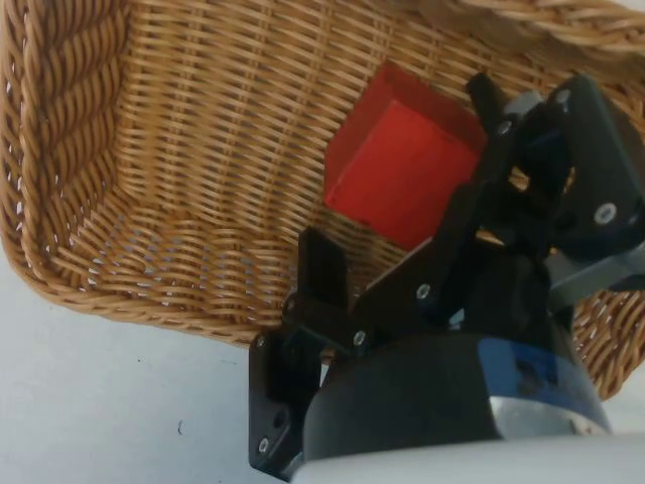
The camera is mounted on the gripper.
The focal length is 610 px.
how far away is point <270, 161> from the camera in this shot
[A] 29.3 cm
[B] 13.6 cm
[A] 29.3 cm
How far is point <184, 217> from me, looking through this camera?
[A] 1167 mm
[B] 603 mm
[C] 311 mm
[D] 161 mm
[C] 311 mm
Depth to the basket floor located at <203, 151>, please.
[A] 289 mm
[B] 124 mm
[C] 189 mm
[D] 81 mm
[A] 289 mm
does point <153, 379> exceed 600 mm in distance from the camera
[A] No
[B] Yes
[A] No
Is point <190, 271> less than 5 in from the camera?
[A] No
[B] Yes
[A] No
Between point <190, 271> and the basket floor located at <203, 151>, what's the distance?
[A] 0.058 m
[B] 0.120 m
[A] 0.058 m
